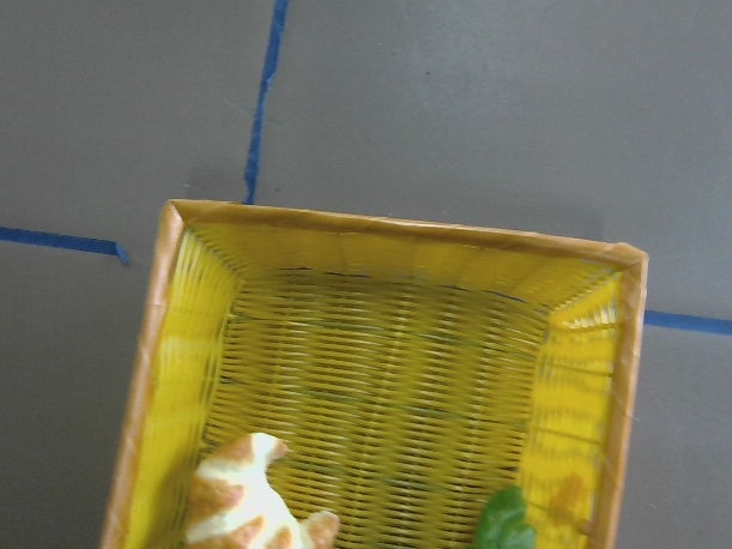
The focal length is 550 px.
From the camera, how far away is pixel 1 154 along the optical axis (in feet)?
1.359

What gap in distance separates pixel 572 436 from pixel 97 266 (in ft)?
1.128

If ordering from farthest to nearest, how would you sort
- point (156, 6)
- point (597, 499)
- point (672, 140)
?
point (156, 6), point (672, 140), point (597, 499)

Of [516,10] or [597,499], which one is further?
[516,10]

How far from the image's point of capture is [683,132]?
39.0cm

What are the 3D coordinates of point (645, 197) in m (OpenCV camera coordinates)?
(0.195, -0.054, 0.387)

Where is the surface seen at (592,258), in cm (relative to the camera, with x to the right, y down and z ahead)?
(13.2, -0.9, 32.3)

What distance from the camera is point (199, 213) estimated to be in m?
0.330

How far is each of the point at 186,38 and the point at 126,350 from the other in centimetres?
23.5

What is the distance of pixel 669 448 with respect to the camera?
0.371 metres

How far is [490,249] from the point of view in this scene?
0.331 metres

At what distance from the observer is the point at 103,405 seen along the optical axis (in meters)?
0.393

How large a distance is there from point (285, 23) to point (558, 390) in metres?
0.324

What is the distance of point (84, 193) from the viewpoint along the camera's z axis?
1.340ft

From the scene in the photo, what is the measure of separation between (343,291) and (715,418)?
265mm

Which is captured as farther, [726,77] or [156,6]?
[156,6]

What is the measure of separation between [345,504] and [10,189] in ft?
1.096

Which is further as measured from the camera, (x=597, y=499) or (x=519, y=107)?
(x=519, y=107)

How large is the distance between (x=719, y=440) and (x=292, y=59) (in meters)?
0.399

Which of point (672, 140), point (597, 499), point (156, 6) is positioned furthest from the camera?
point (156, 6)

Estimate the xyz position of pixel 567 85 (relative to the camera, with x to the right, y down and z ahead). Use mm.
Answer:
(145, -136, 397)

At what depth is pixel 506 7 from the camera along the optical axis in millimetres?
405

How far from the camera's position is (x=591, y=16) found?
40.1cm
